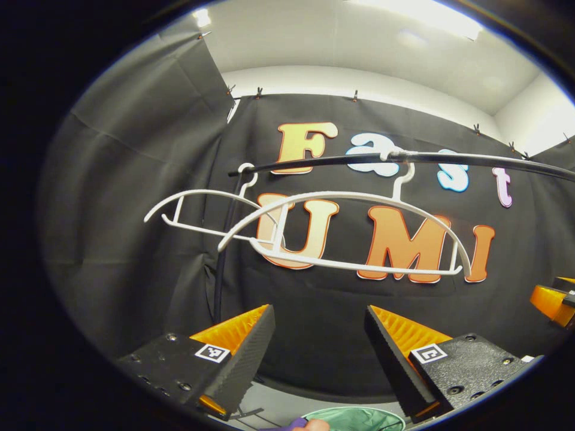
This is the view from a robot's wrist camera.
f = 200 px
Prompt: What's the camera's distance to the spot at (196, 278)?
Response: 72.6 cm

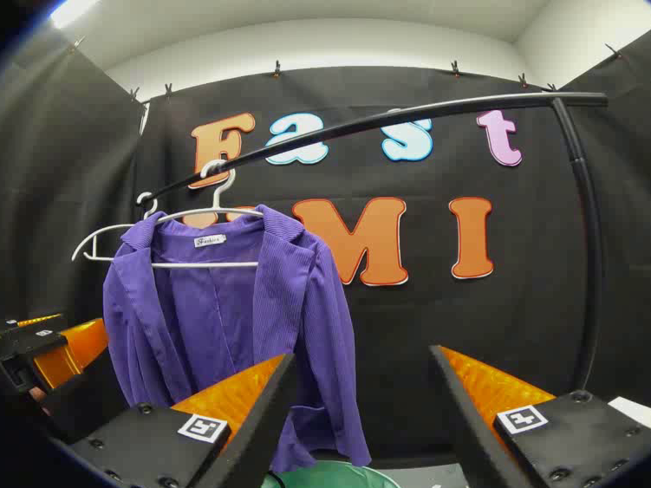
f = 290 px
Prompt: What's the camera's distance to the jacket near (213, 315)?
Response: 45.9 cm

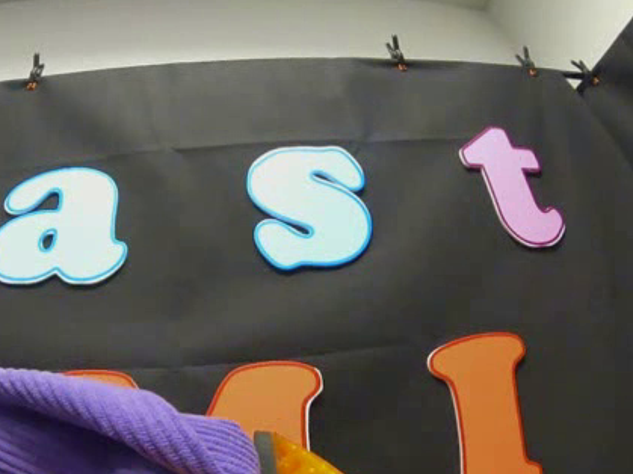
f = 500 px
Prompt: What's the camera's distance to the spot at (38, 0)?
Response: 142.2 cm

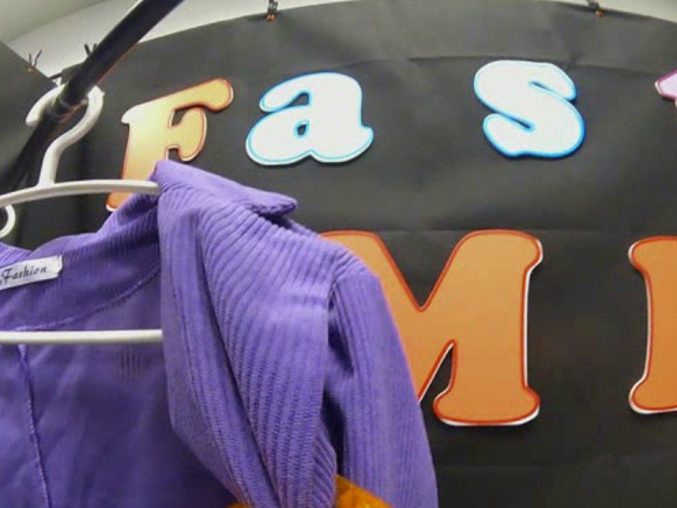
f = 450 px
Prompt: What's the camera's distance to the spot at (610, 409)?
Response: 51.2 cm

